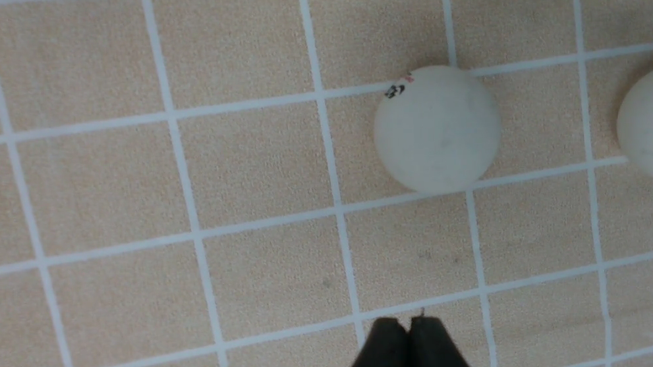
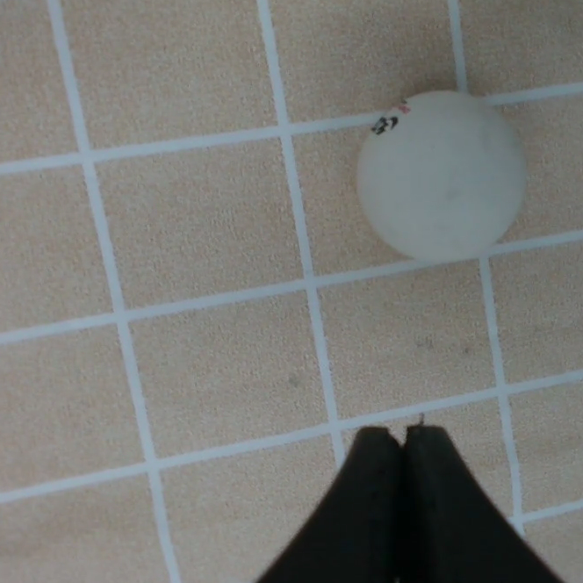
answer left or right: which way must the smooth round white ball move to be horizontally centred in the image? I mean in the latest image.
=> Left
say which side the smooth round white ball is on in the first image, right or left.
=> Right
